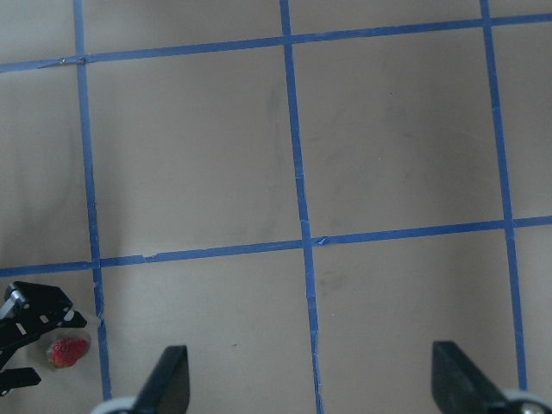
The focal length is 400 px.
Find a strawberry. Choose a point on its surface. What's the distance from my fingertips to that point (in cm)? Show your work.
Where the fingertips would meet: at (307, 352), depth ≈ 16.0 cm
Strawberry: at (65, 351), depth ≈ 43.2 cm
Ahead = object depth − fingertip depth = 43.2 − 16.0 = 27.2 cm
Right of the fingertips ≈ -24.1 cm
Down from the fingertips ≈ 9.7 cm
Straight-line distance = √(ahead² + right² + down²) = √(27.2² + (-24.1)² + 9.7²) = 37.6 cm
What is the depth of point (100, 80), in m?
0.46
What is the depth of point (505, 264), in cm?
46.2
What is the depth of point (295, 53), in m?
0.46
